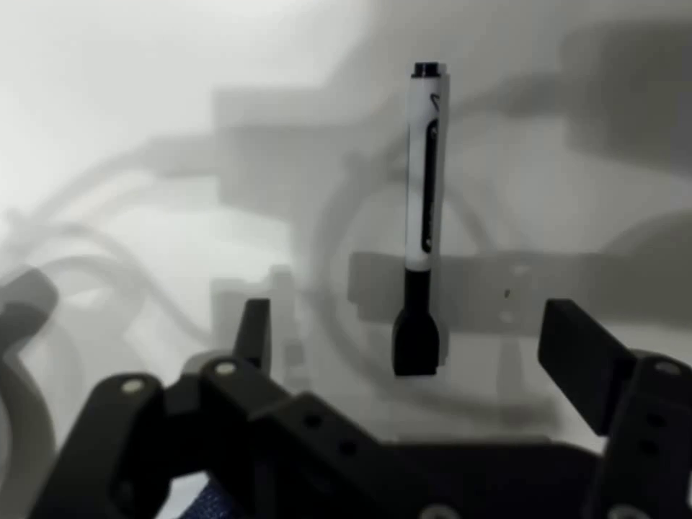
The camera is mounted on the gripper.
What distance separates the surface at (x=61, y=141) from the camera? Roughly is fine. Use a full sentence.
The distance between the camera and the surface at (x=61, y=141) comes out to 191 millimeters.
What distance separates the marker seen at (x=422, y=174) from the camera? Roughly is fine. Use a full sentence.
The distance between the camera and the marker seen at (x=422, y=174) comes out to 207 millimeters.
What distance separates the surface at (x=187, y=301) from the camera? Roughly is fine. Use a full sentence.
The distance between the camera and the surface at (x=187, y=301) comes out to 217 millimeters.
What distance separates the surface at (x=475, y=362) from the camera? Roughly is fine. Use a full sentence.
The distance between the camera and the surface at (x=475, y=362) comes out to 239 millimeters.
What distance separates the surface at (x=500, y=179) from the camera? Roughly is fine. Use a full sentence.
The distance between the camera and the surface at (x=500, y=179) comes out to 212 millimeters.
